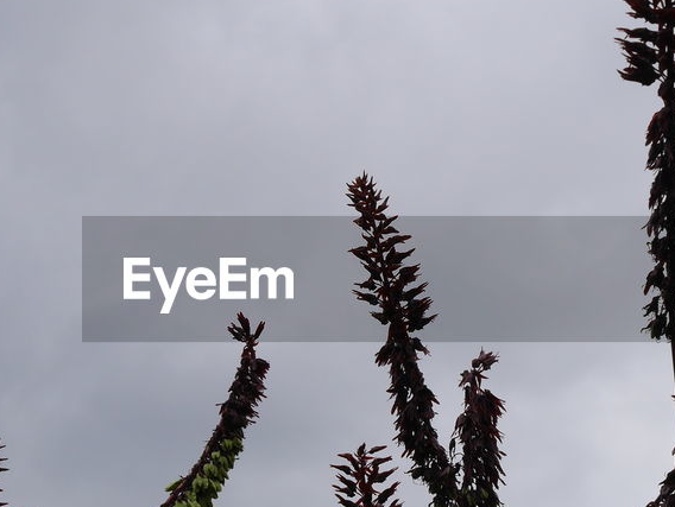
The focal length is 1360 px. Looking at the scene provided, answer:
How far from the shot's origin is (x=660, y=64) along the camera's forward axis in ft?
17.5

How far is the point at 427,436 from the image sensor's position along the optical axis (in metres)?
6.89

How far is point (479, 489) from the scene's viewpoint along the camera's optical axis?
6.97m

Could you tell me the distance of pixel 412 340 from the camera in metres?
6.93

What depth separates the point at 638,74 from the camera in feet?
17.4

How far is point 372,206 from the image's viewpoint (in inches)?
281

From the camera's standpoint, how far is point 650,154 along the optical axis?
5.26 metres

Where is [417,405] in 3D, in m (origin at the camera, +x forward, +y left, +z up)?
(6.83, -0.40, -0.76)

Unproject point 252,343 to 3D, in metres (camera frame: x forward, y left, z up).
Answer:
(8.37, 0.52, -0.56)

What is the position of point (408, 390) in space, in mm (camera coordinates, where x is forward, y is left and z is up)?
(6856, -355, -688)

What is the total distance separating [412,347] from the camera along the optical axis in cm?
691

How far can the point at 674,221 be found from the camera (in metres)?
5.13
